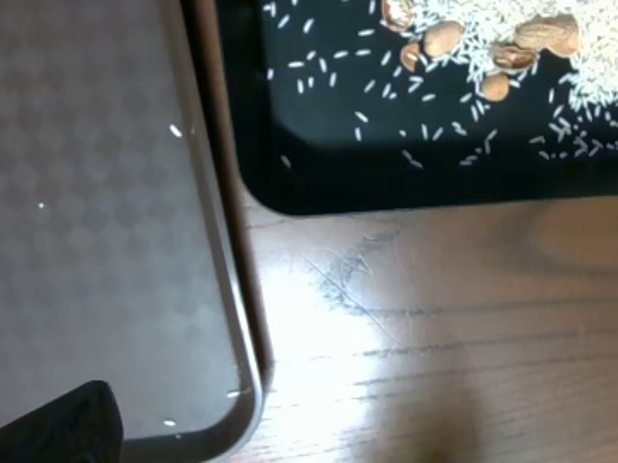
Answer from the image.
| range pixel column 414, row 216 to pixel column 333, row 71 (mm) | 82 |
| pixel column 148, row 21 distance to camera (mm) | 266 |
| Euclidean pixel column 148, row 21–pixel column 570, row 372 (mm) | 283 |
| pixel column 570, row 372 depth estimate (mm) | 298 |
